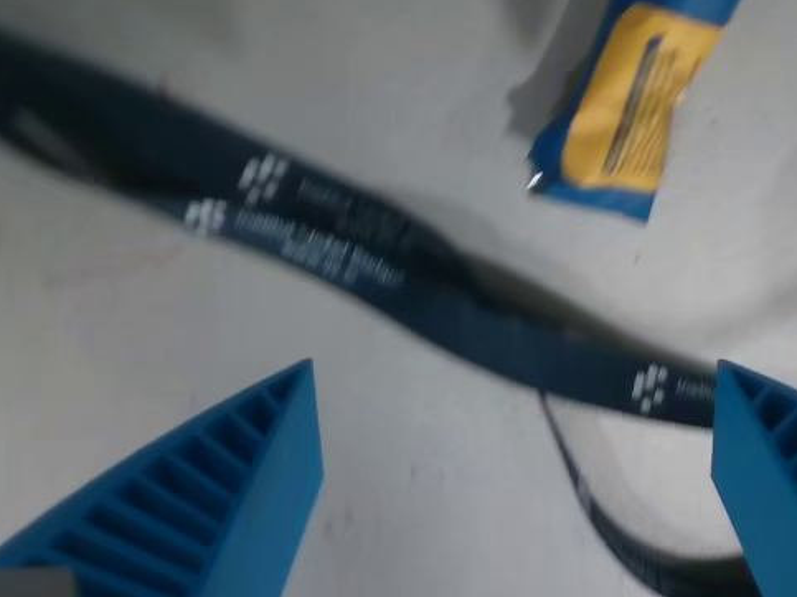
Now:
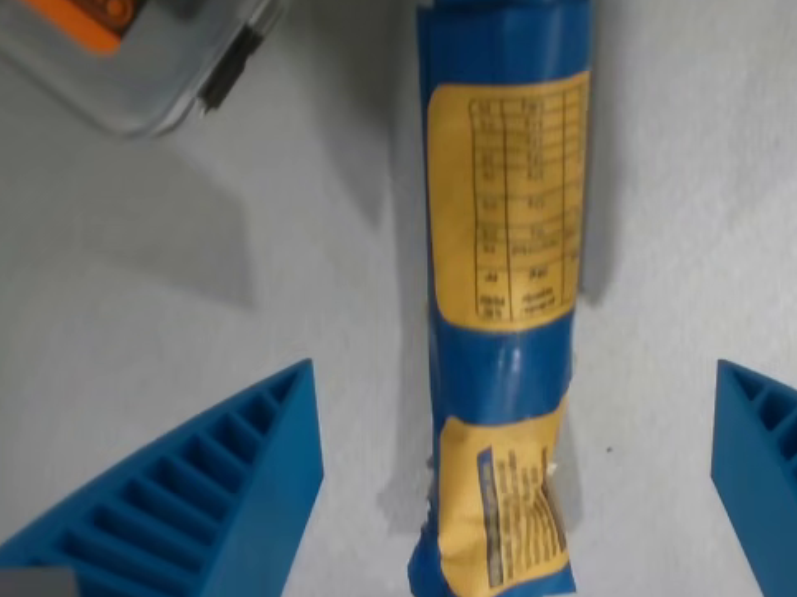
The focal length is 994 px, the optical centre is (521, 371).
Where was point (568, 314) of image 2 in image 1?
out of view
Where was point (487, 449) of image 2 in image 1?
[660, 35]
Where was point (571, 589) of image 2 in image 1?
[643, 221]
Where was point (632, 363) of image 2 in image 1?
[765, 50]
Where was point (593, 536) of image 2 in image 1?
[666, 199]
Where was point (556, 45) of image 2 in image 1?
out of view
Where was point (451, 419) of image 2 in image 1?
[636, 5]
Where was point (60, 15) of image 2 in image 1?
out of view
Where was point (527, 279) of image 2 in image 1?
out of view
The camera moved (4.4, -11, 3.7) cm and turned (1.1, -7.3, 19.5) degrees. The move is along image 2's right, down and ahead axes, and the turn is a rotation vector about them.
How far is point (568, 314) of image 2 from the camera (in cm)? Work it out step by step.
Match in image 1: out of view, so can't triangulate
Depth by eye ≈ 21.0 cm
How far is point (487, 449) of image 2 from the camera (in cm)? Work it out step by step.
Match in image 1: (660, 35)
Lens distortion: small
With the camera's turn undone = (660, 35) rotated by (-1.1, 7.3, -19.5) degrees = (668, 1)
Shift in y = 1 − 449 = -448 px
Pixels from centre = 1 − 371 = -370 px
Depth = (focal length × move down − pixels from centre × move ahead) / shift = (994 × (-11) − (-370) × 3.7) / (-448) = (-10934 − (-1369)) / (-448) = -9565 / (-448) = 21.4 cm
